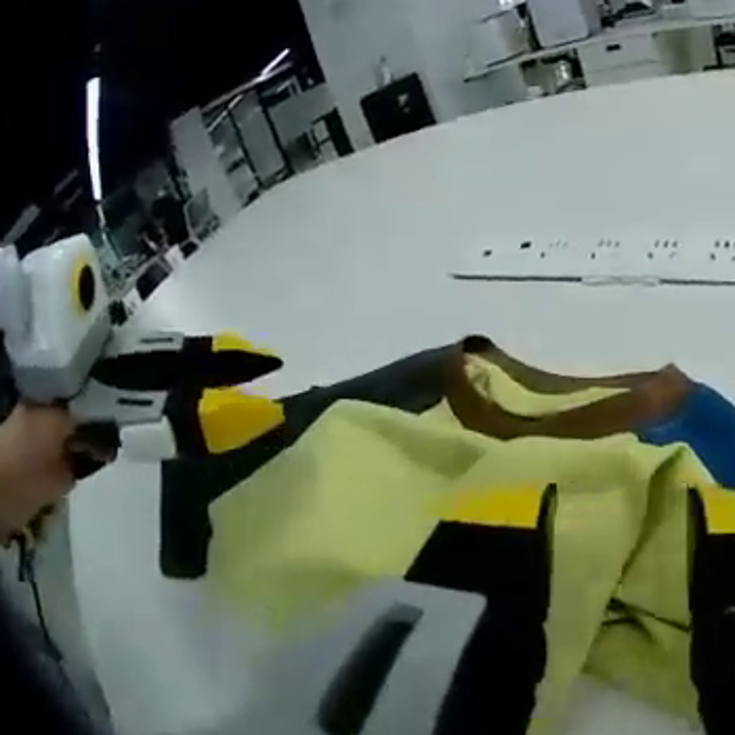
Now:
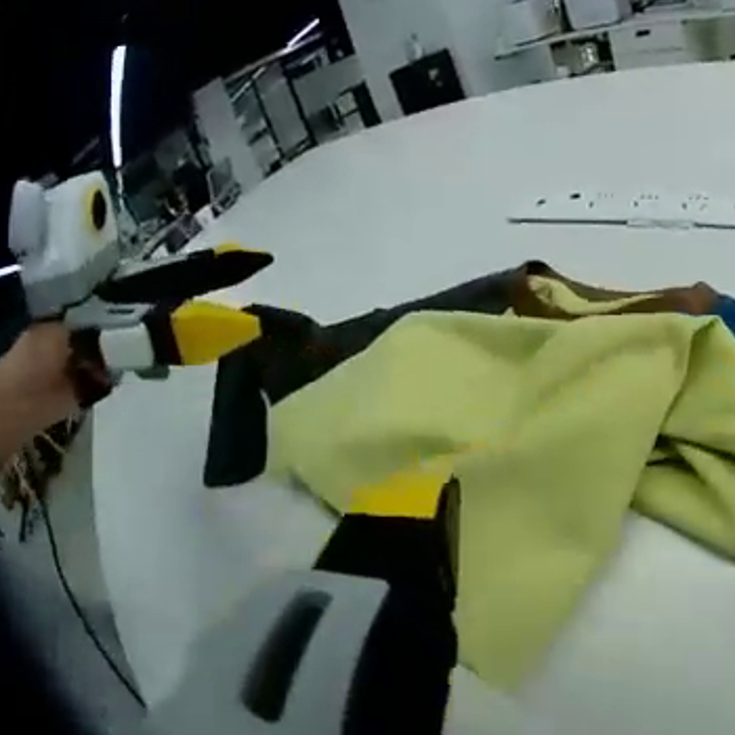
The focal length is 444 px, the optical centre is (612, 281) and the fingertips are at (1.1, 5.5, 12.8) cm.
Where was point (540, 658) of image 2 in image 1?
out of view
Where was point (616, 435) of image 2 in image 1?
[563, 594]
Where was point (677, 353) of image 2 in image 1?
[633, 496]
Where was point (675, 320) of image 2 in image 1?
[630, 449]
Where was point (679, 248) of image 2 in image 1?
[646, 306]
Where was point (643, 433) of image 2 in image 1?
[595, 595]
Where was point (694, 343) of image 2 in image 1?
[653, 482]
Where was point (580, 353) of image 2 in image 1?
[518, 483]
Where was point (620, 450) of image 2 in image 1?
[568, 613]
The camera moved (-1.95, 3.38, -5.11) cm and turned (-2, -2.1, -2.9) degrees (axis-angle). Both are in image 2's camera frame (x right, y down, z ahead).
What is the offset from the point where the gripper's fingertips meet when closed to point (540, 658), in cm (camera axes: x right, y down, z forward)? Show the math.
In image 1: out of view, so can't triangulate
Depth ≈ 11.7 cm
Right of the camera ≈ -2.6 cm
Down from the camera ≈ 13.7 cm
From the fingertips = (right, down, depth) − fingertips = (-2.6, 13.7, 11.7) − (1.1, 5.5, 12.8) = (-3.7, 8.2, -1.1) cm
Would the fingertips close on that exact spot? no
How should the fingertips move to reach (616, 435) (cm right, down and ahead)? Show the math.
In image 1: (563, 594)
Lens distortion: too large to triangulate
Depth ≈ 16.9 cm
Right of the camera ≈ 0.2 cm
Down from the camera ≈ 6.1 cm
From the fingertips = (right, down, depth) − fingertips = (0.2, 6.1, 16.9) − (1.1, 5.5, 12.8) = (-0.9, 0.6, 4.1) cm
Would the fingertips close on that exact spot? no
